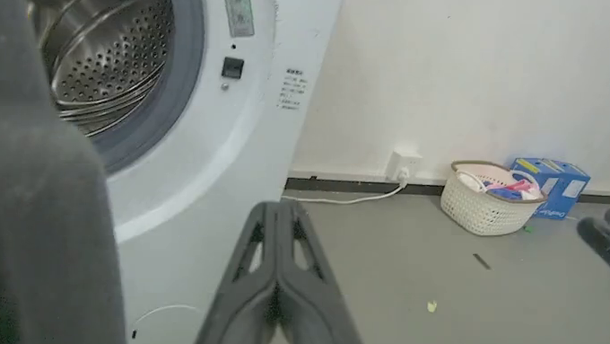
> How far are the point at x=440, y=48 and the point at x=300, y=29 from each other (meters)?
0.85
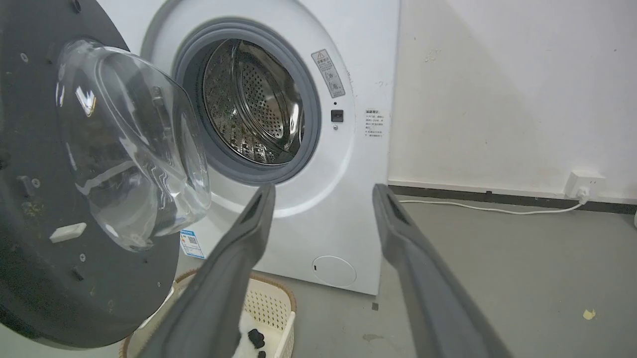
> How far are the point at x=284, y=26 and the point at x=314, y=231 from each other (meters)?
0.41
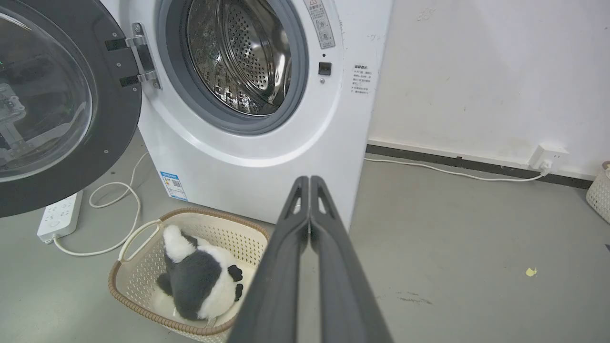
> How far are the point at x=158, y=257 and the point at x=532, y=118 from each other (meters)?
1.26
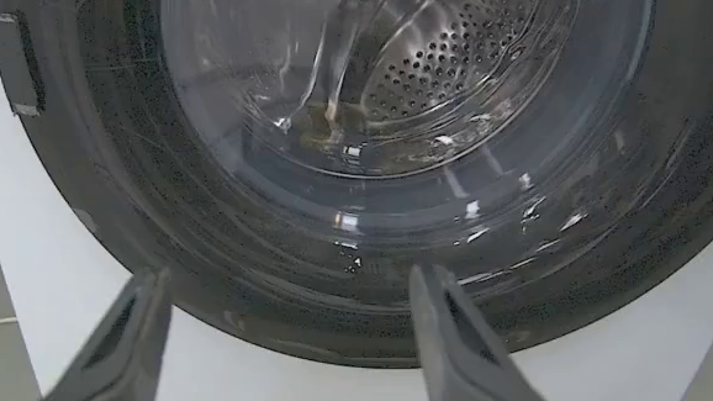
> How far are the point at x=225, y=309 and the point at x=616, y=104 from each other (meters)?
0.31
